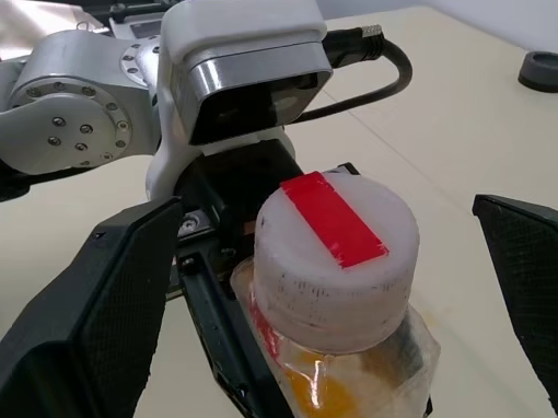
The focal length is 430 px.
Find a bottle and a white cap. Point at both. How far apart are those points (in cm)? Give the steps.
Bottle: pixel (322, 290), depth ~ 8.6 cm
White cap: pixel (334, 309), depth ~ 8.7 cm
Offset across the image ~ 0.5 cm
Depth offset = 8.7 - 8.6 = 0.1 cm
Straight-line distance = sqrt(offset across the image**2 + depth offset**2) = sqrt(0.5**2 + 0.1**2) = 0.5 cm
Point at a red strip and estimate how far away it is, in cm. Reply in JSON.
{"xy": [337, 224], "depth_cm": 9.6}
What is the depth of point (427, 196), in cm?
41.0
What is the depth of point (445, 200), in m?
0.404
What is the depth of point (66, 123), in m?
0.200
